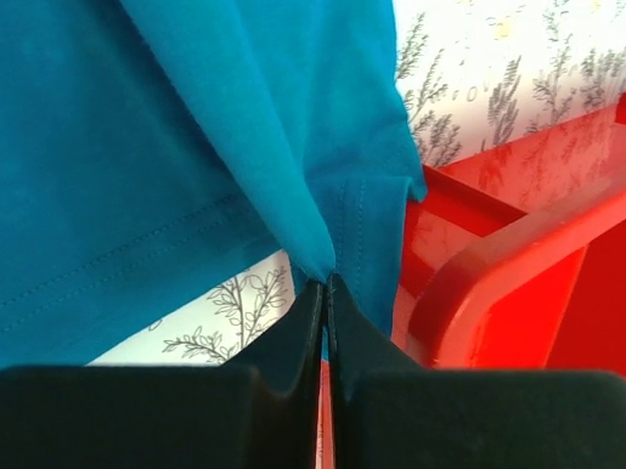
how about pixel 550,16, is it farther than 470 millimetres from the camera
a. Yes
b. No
b.
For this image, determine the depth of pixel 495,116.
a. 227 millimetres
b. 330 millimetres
a.
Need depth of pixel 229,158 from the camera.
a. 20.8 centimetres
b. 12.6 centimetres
b.
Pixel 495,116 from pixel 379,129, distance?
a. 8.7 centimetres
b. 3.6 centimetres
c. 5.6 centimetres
a.
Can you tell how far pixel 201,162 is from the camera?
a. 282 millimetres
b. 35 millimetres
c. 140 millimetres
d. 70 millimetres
c.
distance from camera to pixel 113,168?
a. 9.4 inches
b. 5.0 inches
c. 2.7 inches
b.
